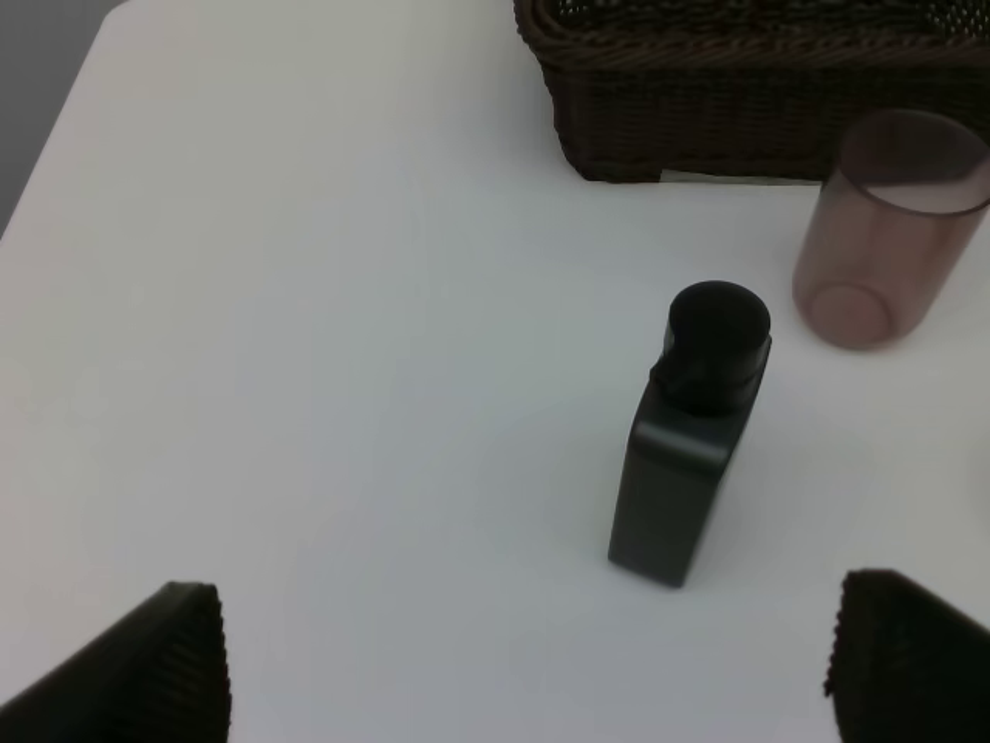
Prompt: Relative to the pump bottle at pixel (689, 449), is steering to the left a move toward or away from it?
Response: away from

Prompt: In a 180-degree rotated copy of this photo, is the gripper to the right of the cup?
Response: yes

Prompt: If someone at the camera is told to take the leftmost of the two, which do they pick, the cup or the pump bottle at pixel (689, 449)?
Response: the pump bottle

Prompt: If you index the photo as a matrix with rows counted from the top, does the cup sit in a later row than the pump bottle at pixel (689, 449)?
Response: no

